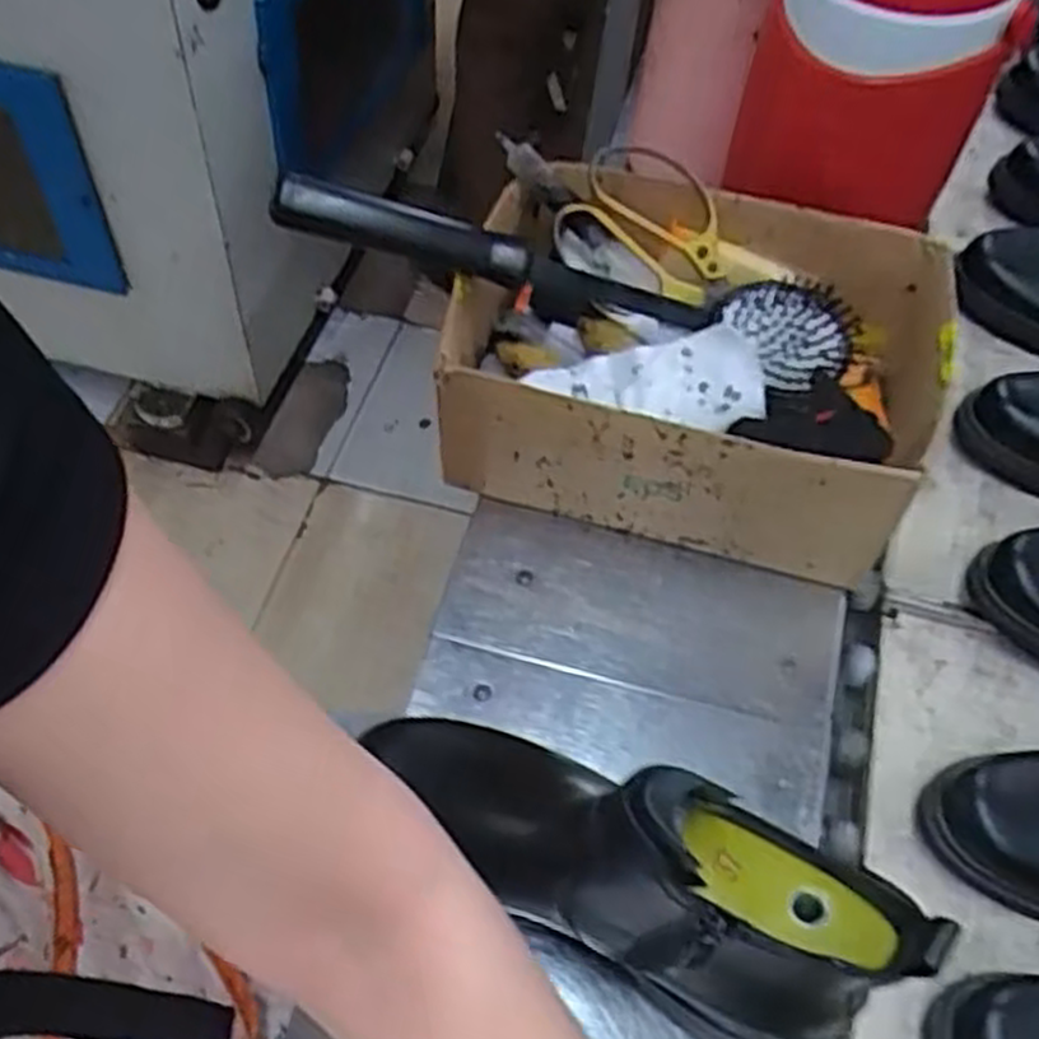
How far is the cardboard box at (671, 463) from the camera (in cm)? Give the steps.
Edge pixels: (447, 303), (940, 425)
Physical size ≈ 31.9 cm
Size in pixels = √((940 − 447)² + (425 − 303)²) = 508 px
Focal length ≈ 970 px
Distance from the camera = focal length × physical size ÷ size in pixels = 970 × 31.9 ÷ 508 = 60.9 cm
